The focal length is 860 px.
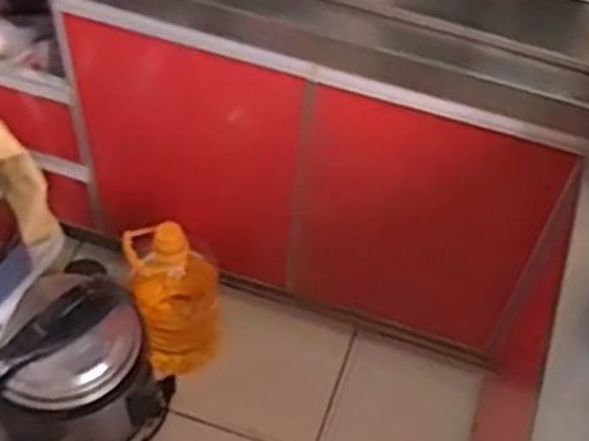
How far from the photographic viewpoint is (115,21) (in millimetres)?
1213

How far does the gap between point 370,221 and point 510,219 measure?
24.6cm

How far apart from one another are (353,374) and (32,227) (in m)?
0.626

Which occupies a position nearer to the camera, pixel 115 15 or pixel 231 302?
pixel 115 15

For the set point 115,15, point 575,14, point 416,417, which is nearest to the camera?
point 575,14

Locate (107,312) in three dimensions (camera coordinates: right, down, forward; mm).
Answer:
(-289, 144, 1324)

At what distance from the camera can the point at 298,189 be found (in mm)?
1503

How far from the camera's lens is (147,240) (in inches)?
55.03

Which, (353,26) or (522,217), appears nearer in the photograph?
(353,26)

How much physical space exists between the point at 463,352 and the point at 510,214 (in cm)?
26.4

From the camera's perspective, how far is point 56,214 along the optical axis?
1539mm

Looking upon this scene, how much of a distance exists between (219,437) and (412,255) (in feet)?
1.573

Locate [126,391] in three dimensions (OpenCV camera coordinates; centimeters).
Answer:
(-26.2, 26.8, 132.4)

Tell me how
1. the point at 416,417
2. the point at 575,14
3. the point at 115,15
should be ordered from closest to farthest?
the point at 575,14, the point at 115,15, the point at 416,417

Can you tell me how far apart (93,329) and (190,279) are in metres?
0.203

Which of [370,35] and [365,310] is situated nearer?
[370,35]

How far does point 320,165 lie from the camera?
4.865 ft

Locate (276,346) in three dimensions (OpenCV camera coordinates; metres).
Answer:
(-0.034, 0.230, 1.558)

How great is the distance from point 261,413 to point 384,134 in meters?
0.530

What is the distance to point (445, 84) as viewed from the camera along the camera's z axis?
1.648 m

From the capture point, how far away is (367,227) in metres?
1.551

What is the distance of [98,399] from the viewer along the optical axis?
1299 millimetres

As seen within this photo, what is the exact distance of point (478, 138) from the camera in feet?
4.765
